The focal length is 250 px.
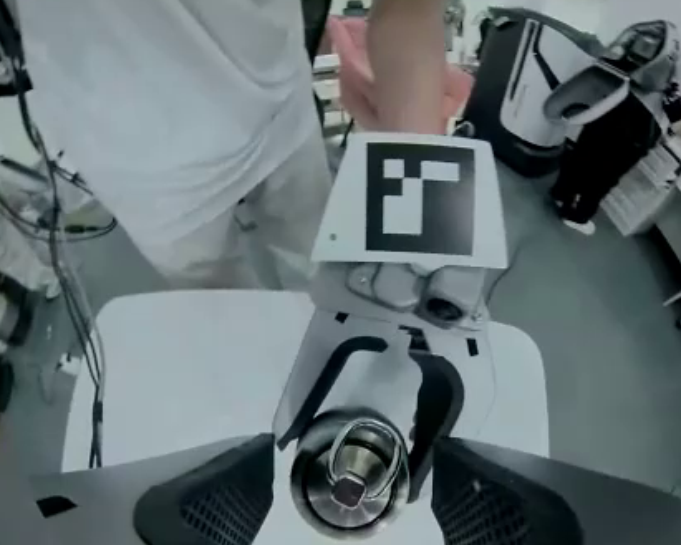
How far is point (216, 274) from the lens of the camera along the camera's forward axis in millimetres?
415

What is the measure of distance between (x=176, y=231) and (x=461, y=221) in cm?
36.1

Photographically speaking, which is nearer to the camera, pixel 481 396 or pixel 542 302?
pixel 481 396

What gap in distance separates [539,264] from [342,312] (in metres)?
1.54

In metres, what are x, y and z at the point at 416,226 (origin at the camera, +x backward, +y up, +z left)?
(-0.106, 0.021, -0.033)

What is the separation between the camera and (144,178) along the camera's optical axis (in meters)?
0.25

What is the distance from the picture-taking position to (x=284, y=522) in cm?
16.0

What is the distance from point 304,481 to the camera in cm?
8.5

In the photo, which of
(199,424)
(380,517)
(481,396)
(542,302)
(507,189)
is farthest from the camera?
(507,189)

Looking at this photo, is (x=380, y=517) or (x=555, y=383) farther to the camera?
(x=555, y=383)

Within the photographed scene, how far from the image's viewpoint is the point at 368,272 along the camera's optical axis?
0.420 feet

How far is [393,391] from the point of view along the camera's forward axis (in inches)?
8.73

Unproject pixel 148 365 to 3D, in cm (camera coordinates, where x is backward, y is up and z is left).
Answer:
(-25.4, -10.6, 24.2)

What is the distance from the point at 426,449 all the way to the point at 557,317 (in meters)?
1.40

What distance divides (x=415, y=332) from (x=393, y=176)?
0.08 metres

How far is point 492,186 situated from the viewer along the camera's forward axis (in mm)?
101

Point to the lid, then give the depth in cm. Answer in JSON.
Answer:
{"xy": [347, 471], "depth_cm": 7.8}

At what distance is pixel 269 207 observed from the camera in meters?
0.48
